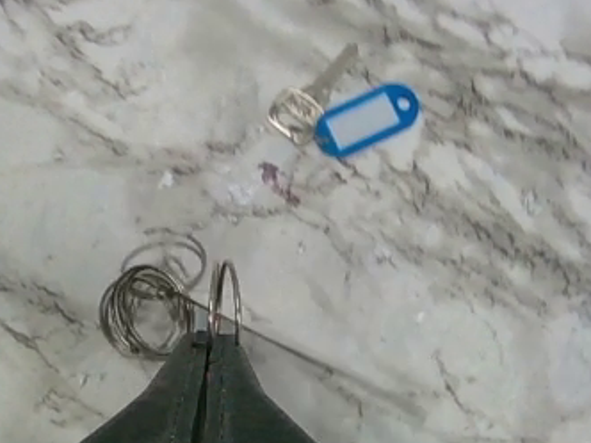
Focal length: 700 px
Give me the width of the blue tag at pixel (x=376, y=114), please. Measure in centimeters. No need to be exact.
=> 2 cm
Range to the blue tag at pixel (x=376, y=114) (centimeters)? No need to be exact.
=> 31 cm
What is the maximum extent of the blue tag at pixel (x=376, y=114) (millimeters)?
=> 49 mm
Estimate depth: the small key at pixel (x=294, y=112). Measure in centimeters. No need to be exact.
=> 32 cm
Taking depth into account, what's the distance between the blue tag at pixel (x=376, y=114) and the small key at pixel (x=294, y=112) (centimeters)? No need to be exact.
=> 4 cm
